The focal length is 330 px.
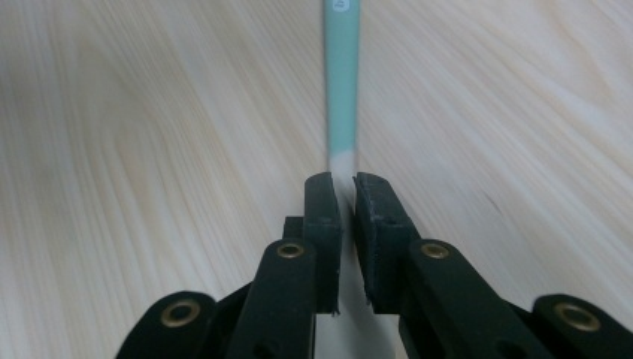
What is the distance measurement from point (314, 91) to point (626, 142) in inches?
4.49

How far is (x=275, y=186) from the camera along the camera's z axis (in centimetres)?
12.0

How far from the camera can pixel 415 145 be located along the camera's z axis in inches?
4.75

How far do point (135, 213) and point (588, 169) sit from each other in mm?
165

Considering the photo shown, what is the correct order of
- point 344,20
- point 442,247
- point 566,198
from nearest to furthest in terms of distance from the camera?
1. point 442,247
2. point 566,198
3. point 344,20

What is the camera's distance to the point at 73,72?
0.473 feet

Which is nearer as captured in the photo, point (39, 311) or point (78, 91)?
point (39, 311)

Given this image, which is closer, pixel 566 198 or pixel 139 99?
pixel 566 198

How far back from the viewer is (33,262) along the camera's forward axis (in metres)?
0.12

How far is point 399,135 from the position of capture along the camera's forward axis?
122 millimetres

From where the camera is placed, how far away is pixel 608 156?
11.3 centimetres

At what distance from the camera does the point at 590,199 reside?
0.11 metres

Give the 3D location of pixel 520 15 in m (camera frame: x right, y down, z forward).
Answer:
(0.085, -0.068, 0.133)

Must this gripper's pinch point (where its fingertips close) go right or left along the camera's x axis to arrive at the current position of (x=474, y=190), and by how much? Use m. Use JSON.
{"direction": "right", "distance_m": 0.047}

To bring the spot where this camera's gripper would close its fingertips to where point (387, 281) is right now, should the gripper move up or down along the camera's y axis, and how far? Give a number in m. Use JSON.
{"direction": "down", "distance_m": 0.017}

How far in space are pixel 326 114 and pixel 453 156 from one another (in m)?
0.05

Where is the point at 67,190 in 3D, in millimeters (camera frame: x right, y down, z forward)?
(-98, 5, 127)

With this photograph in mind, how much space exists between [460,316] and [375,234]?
2.5 cm

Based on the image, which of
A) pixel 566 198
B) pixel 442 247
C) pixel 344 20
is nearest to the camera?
pixel 442 247

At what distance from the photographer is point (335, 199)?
0.08 m

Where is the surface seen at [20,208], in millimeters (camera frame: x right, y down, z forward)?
(-116, 12, 126)

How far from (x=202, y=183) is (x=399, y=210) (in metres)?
0.08

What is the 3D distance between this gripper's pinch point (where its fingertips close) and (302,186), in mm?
16

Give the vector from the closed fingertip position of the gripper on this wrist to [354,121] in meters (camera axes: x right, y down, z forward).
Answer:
(0.006, -0.028, 0.011)

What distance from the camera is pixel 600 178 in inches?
4.39

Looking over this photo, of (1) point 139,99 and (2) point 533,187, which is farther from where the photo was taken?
(1) point 139,99
